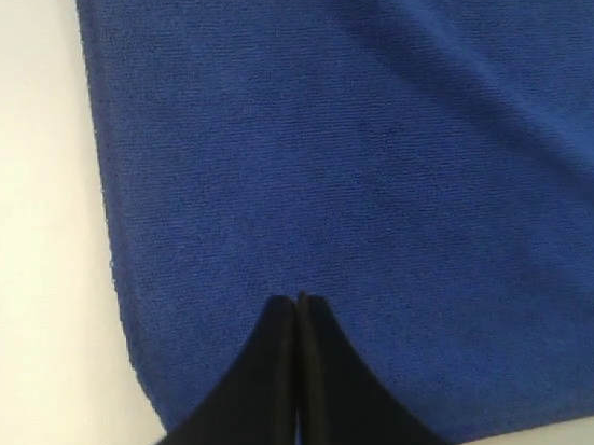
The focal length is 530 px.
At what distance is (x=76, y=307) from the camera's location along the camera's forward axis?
176mm

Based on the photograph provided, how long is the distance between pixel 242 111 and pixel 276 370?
0.115m

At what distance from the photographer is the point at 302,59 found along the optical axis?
0.610 feet

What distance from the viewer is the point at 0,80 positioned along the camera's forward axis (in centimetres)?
17.1

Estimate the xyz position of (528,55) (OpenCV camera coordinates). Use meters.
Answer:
(0.088, -0.063, 0.201)

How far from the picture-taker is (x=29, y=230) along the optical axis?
173 millimetres

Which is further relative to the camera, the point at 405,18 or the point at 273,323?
the point at 405,18

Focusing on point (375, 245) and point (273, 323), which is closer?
point (273, 323)

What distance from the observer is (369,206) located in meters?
0.191

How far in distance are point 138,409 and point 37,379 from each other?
34 mm

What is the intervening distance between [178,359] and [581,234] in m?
0.156

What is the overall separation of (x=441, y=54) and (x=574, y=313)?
110 millimetres

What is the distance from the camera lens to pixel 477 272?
0.655 ft

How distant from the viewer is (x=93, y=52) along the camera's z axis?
0.570ft

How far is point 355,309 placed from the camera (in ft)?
0.627

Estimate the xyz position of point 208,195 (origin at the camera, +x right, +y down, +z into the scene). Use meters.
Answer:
(-0.030, -0.009, 0.180)

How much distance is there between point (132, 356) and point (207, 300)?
3.0 centimetres

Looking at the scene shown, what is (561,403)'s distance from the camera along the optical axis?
0.207m

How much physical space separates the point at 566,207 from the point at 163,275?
0.151 m

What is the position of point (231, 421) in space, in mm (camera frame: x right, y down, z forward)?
(-9, 26, 72)

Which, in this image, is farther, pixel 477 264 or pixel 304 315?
pixel 477 264
